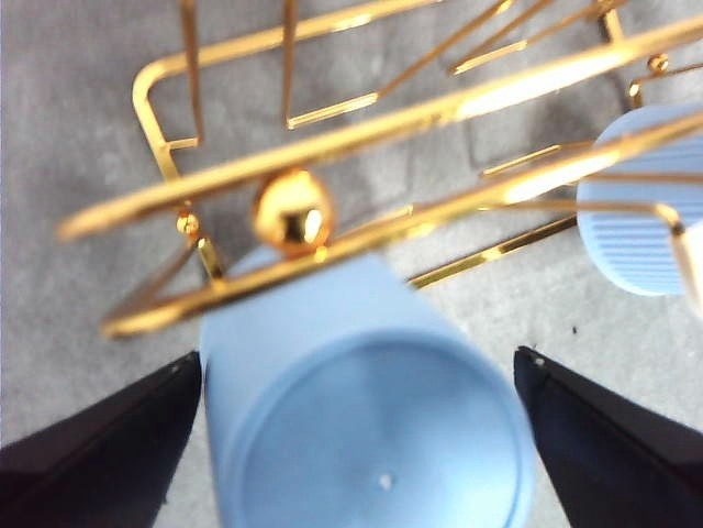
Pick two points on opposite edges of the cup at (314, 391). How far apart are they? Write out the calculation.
True size ~ 7.1 cm
Opposite edges: (205, 391), (515, 391)
Apparent size = 515 - 205 = 310 px
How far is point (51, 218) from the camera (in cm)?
20.8
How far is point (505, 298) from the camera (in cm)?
26.0
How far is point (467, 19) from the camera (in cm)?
24.3
